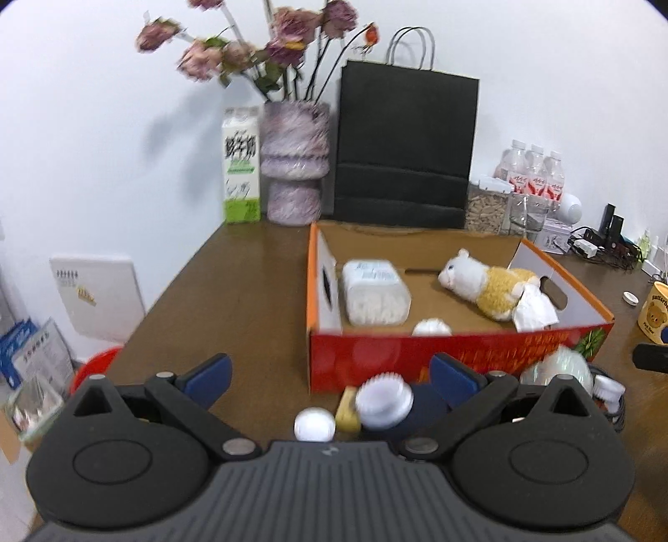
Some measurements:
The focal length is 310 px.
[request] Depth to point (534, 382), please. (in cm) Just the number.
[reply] 20.3
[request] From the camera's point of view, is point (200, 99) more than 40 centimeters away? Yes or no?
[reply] Yes
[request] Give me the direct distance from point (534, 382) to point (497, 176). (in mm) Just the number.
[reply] 584
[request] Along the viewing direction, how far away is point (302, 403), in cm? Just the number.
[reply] 24.4
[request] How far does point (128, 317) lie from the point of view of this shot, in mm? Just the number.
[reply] 865
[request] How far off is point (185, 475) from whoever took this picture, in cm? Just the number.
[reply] 4.6
